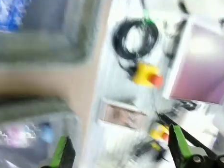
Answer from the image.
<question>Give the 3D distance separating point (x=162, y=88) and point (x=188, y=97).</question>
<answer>120mm</answer>
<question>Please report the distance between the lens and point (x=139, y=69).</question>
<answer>566mm</answer>
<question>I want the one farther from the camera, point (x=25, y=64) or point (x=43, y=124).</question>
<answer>point (x=43, y=124)</answer>
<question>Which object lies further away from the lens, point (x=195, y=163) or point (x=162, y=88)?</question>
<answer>point (x=162, y=88)</answer>
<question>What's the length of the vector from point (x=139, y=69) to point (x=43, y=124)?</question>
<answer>353mm</answer>
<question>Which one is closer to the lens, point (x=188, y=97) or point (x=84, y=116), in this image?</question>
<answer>point (x=84, y=116)</answer>
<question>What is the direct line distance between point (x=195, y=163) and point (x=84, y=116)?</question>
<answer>343mm</answer>
